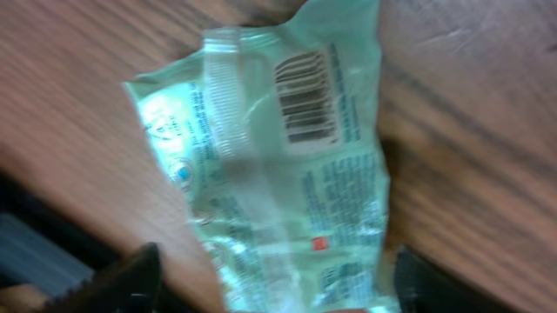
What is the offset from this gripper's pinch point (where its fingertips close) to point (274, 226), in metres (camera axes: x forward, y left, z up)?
(0.002, 0.000, 0.010)

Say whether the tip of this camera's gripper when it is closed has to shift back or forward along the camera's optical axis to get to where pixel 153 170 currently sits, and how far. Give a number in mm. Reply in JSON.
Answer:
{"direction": "forward", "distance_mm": 46}

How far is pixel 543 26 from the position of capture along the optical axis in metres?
0.08

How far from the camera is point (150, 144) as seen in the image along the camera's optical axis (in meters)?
0.13

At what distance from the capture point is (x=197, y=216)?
3.82 inches

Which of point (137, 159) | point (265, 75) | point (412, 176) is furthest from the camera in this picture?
point (137, 159)

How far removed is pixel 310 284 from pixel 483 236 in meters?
0.08

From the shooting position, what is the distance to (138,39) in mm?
110

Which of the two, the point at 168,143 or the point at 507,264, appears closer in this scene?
the point at 168,143

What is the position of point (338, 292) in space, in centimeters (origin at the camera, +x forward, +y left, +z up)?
(10.2, -2.3, -5.0)

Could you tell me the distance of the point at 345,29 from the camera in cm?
8.3

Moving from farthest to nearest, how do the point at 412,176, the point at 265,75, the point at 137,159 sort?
the point at 137,159 → the point at 412,176 → the point at 265,75

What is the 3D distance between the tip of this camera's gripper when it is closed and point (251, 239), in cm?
1.1

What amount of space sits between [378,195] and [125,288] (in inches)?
2.94

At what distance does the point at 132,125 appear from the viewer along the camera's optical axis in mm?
130

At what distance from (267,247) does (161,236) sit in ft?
0.30

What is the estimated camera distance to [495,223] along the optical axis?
114 mm

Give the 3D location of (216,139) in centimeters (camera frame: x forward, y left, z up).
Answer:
(8.8, 1.8, 0.5)

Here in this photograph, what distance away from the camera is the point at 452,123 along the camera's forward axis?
0.328 ft

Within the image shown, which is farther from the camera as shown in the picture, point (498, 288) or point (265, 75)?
point (498, 288)

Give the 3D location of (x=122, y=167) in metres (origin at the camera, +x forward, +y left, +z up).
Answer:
(0.144, 0.079, -0.006)

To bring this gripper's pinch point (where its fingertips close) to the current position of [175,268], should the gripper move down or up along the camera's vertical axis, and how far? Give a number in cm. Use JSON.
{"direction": "down", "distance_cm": 3.5}

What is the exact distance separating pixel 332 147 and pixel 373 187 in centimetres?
1.9

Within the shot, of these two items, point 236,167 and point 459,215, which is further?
point 459,215

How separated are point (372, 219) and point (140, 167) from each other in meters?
0.11

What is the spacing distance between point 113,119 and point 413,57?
0.13m

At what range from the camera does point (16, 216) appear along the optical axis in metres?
0.16
